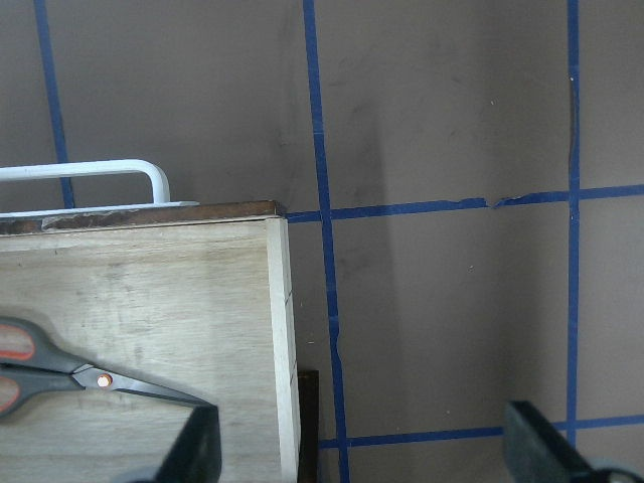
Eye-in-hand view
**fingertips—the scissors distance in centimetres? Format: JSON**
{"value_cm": 30}

